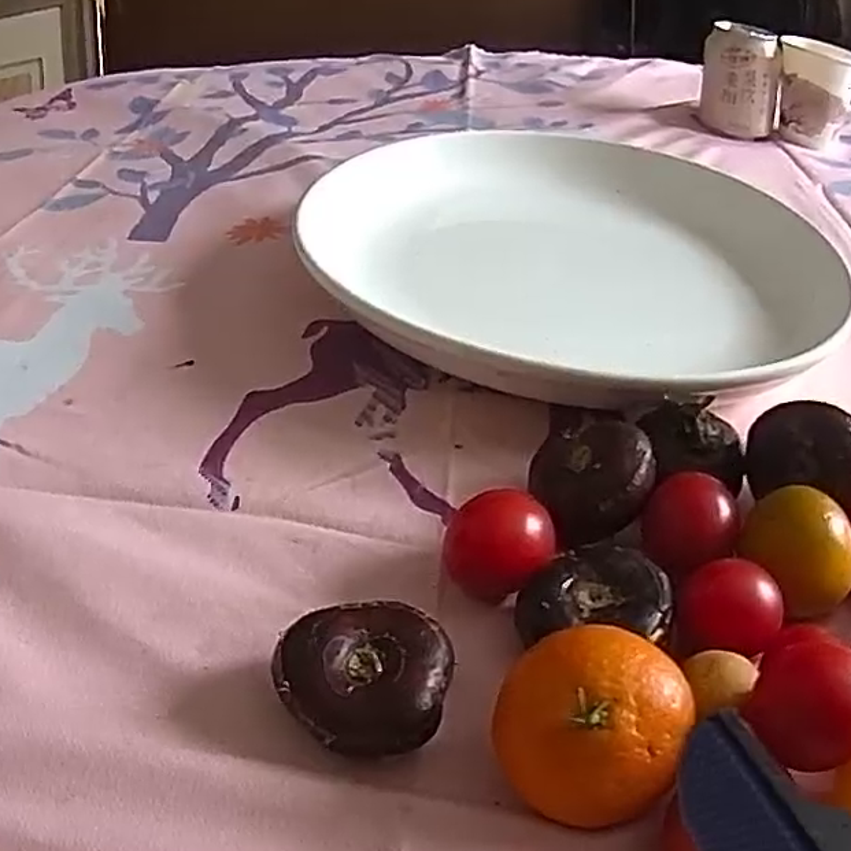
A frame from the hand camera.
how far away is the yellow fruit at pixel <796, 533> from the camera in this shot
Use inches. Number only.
8.3
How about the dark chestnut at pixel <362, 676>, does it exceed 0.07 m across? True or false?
false
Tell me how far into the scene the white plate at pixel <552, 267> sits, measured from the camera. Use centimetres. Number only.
38.9
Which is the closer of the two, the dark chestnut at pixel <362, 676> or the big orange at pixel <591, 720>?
big orange
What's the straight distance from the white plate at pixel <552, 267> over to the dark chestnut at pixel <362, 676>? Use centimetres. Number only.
26.4
